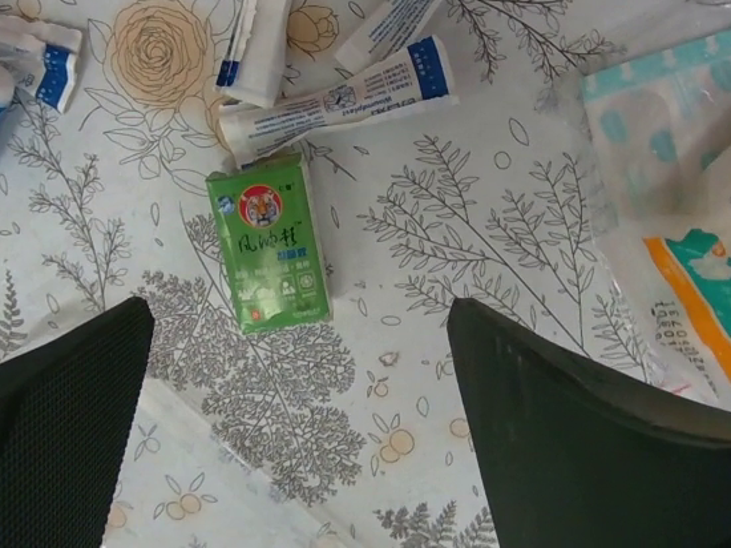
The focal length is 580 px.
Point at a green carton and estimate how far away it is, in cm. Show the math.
Pixel: (261, 196)
Endpoints: (254, 165), (284, 326)
Apparent size = sqrt((284 - 254)^2 + (326 - 165)^2) = 164 px
Real size: about 5.8 cm
Depth = focal length * real size / apparent size = 580 * 5.8 / 164 = 20.5 cm
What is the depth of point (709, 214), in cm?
17.3
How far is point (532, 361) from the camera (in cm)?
9.7
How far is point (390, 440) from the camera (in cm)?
23.5
